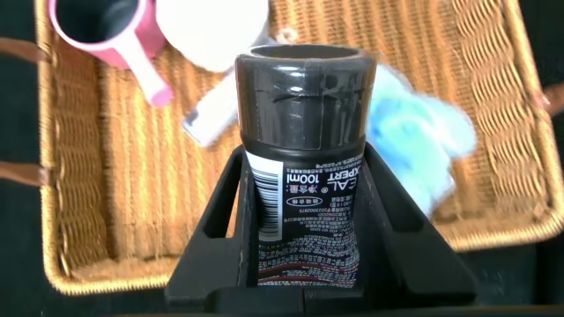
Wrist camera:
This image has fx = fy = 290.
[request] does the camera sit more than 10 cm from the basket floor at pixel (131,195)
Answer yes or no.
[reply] yes
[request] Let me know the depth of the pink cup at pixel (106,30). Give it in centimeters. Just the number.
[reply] 29.6
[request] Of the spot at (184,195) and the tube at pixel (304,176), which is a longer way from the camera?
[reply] spot at (184,195)
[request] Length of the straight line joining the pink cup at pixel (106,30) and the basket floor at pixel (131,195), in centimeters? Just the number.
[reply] 17.5
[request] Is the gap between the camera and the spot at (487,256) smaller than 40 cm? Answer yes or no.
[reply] yes
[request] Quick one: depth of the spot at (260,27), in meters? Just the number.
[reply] 0.268
